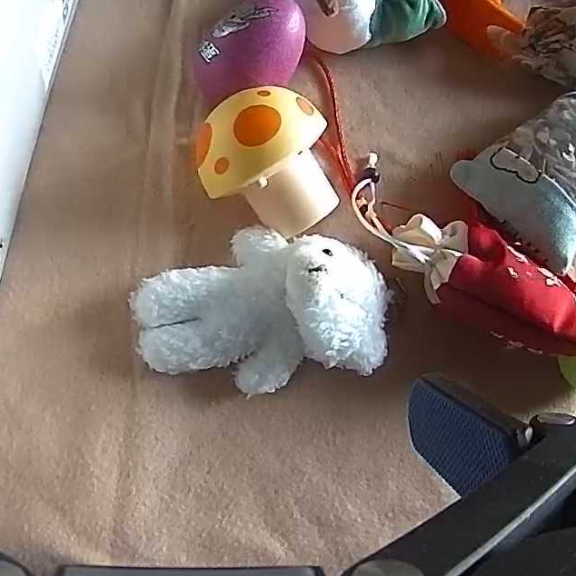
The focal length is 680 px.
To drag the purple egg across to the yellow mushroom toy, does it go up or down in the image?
down
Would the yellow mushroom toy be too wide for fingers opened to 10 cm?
No.
